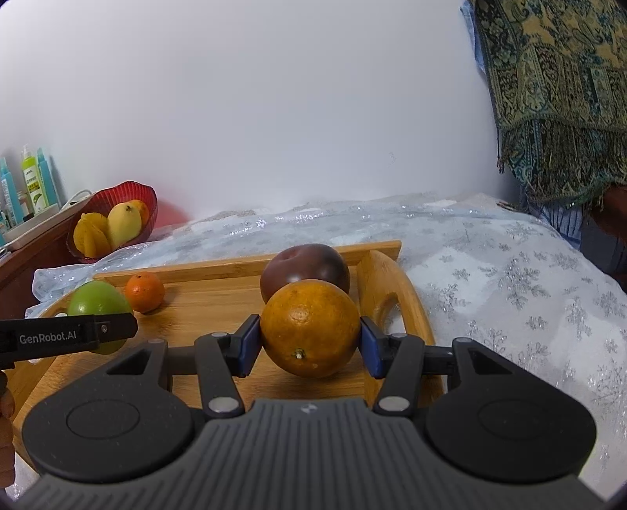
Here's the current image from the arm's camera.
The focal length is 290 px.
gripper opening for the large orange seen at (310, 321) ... 4 centimetres
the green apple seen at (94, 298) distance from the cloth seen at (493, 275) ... 33 centimetres
